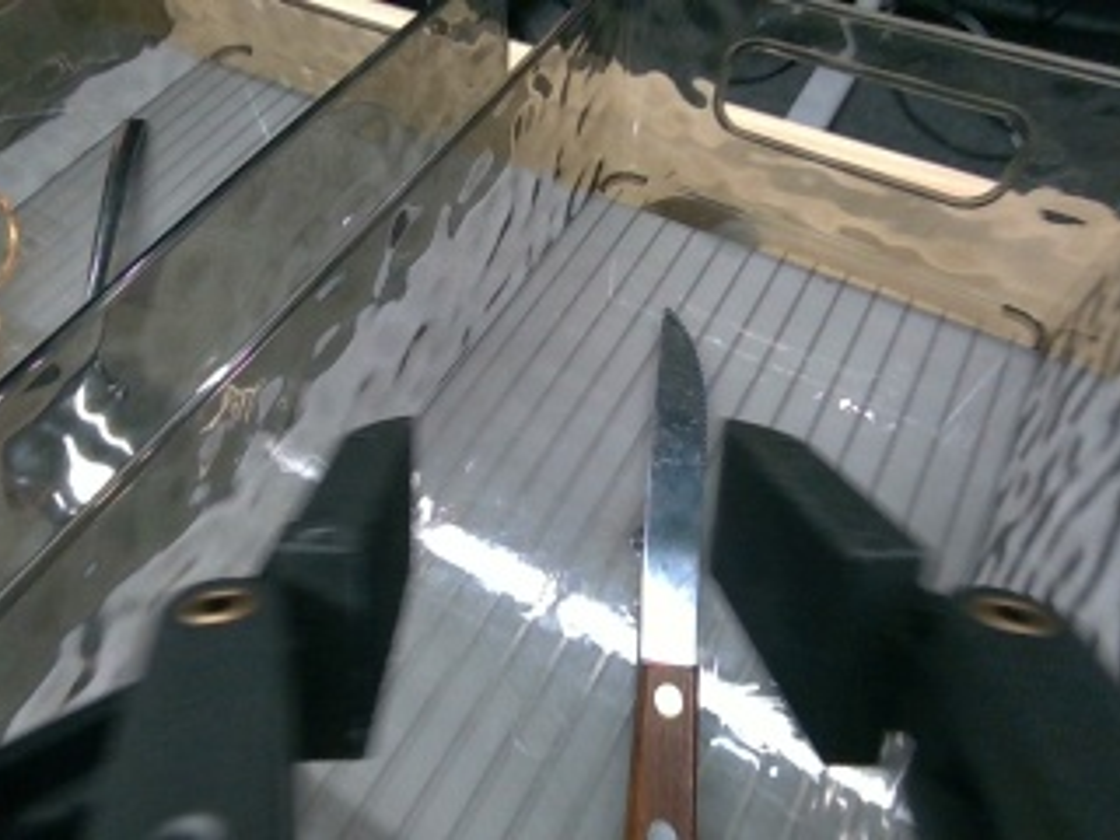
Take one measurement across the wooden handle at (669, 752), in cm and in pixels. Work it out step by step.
Physical size ≈ 1.3 cm
Opposite edges: (636, 751), (696, 753)
Size in the image = √((696 − 636)² + (753 − 751)²) = 60 px
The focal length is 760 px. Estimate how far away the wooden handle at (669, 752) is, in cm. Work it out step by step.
Distance from the camera = focal length × physical size / size in the image = 760 × 1.3 / 60 = 16.5 cm
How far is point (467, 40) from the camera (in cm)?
22.9
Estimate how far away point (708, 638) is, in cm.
18.5
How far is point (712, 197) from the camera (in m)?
0.258
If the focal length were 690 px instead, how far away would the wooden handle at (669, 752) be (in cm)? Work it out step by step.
Distance from the camera = focal length × physical size / size in the image = 690 × 1.3 / 60 = 14.9 cm
